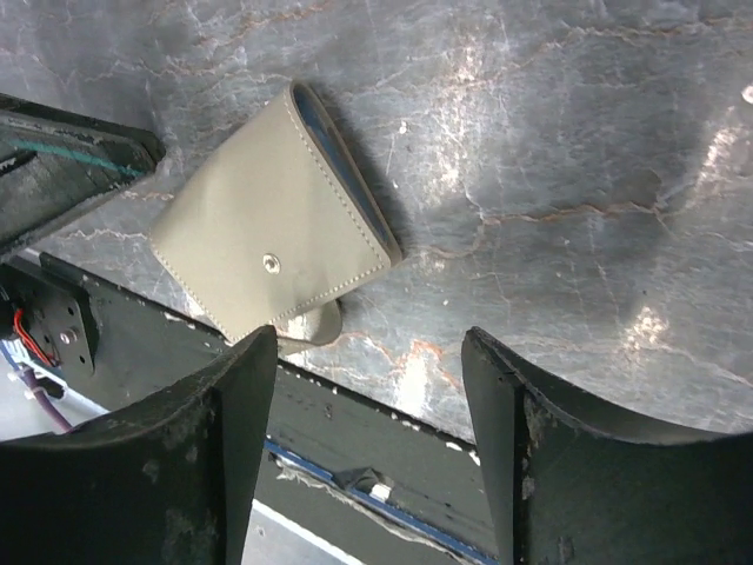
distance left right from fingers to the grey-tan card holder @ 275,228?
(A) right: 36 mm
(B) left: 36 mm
(B) left: 36 mm

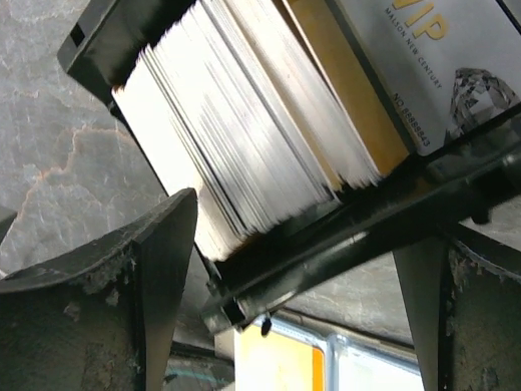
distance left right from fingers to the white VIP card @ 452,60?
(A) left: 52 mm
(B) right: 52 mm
(B) right: 52 mm

